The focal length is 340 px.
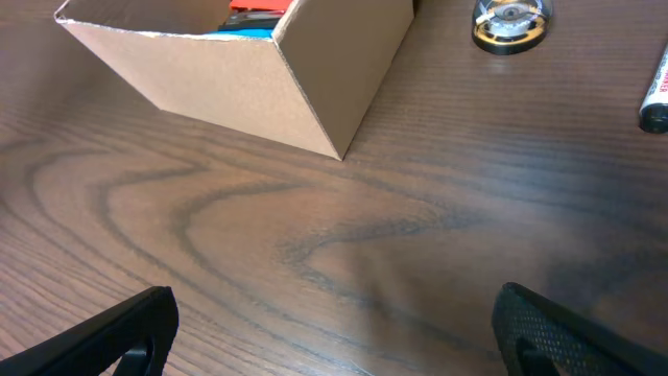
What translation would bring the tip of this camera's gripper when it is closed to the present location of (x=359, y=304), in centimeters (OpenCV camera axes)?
(1.5, 2.7, 8.4)

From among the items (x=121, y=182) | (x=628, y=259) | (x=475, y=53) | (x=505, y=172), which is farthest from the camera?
(x=121, y=182)

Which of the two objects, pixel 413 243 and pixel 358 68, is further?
pixel 358 68

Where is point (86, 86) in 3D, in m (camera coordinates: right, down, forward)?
(-0.268, -0.110, 0.367)

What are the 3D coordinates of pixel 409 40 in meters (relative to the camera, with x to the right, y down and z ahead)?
(0.059, -0.109, 0.251)

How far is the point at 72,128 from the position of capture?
338 millimetres

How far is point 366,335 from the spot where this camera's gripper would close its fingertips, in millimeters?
88

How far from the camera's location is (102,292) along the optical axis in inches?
9.25

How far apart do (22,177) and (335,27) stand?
349 mm

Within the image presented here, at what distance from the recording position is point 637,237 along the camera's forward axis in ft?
0.505

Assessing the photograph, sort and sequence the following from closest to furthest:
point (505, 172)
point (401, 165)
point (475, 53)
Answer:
point (505, 172) → point (401, 165) → point (475, 53)

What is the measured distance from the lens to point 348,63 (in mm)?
193

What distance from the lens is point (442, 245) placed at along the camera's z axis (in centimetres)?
17.9

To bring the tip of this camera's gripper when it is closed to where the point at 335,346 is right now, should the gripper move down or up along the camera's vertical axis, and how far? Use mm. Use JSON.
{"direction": "down", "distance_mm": 47}

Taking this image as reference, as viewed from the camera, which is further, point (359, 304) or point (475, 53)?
point (475, 53)

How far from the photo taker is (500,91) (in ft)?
0.686

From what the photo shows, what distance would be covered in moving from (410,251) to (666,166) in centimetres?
12.9

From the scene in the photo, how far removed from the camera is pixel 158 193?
0.261 metres

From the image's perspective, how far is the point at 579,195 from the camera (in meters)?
0.169

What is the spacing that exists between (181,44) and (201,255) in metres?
0.129

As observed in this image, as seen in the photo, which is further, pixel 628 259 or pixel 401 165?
pixel 401 165

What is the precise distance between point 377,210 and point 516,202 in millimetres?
74

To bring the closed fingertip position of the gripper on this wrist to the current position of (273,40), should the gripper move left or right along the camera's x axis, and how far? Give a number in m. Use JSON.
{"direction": "left", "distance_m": 0.023}

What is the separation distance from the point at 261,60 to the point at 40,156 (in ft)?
1.038

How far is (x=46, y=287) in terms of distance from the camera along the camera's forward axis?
25.4 centimetres

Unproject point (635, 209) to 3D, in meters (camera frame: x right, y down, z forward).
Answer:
(0.144, 0.011, 0.159)

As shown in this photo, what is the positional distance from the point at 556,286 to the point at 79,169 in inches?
14.57
